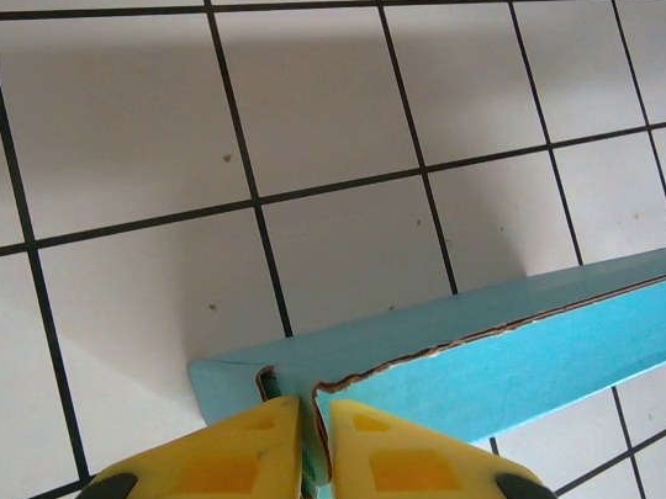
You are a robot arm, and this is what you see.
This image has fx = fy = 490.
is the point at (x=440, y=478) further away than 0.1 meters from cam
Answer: Nope
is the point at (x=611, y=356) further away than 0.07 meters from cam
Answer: Yep
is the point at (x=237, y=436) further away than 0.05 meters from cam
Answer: Yep
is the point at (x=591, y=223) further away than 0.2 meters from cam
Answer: Yep
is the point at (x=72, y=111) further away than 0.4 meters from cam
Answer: Nope
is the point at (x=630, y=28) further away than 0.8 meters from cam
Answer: Nope
